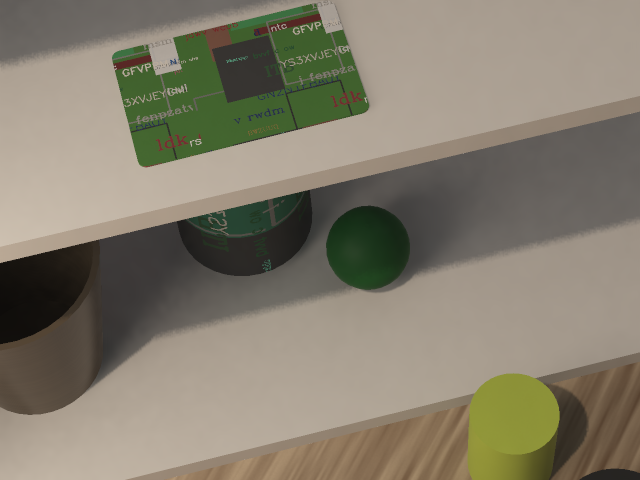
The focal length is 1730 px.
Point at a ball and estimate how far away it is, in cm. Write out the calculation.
Position in the image: (368, 247)
Endpoints: (326, 248), (409, 248)
Size in the image = 409 - 326 = 83 px
Real size ~ 3.9 cm
Depth = focal length * real size / size in the image = 1730 * 3.9 / 83 = 81.3 cm
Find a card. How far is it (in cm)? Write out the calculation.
Position in the image: (238, 83)
Endpoints: (125, 111), (351, 54)
Size in the image = sqrt((351 - 125)**2 + (111 - 54)**2) = 233 px
Real size ~ 8.6 cm
Depth = focal length * real size / size in the image = 1730 * 8.6 / 233 = 63.9 cm
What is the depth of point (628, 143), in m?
0.86
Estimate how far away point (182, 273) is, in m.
0.84
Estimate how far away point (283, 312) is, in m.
0.83
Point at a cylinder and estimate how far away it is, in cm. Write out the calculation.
Position in the image: (512, 429)
Endpoints: (469, 425), (557, 428)
Size in the image = sqrt((557 - 469)**2 + (428 - 425)**2) = 88 px
Real size ~ 3.8 cm
Depth = focal length * real size / size in the image = 1730 * 3.8 / 88 = 74.7 cm
